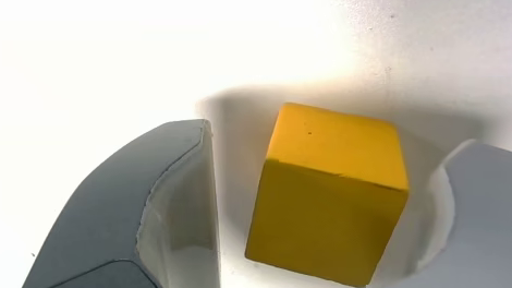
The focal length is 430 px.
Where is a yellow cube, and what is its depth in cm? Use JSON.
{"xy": [330, 189], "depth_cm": 12.0}
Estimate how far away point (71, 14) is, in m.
0.156
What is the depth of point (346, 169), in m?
0.119
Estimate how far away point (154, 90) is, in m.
0.163
